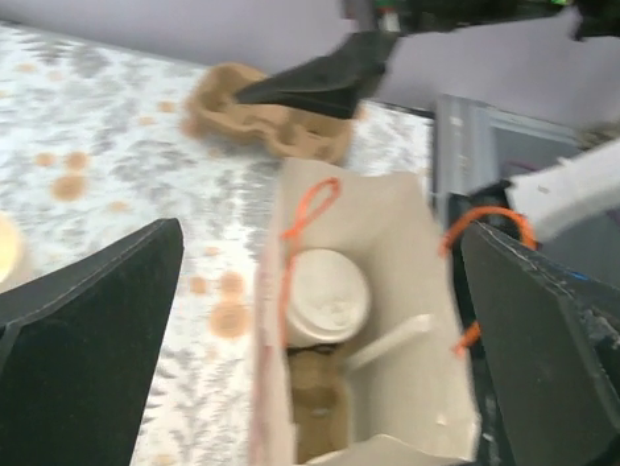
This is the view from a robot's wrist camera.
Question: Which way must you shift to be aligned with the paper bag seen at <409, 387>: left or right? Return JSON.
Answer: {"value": "right"}

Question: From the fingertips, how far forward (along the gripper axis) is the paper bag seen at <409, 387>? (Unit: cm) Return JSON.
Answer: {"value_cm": 5.0}

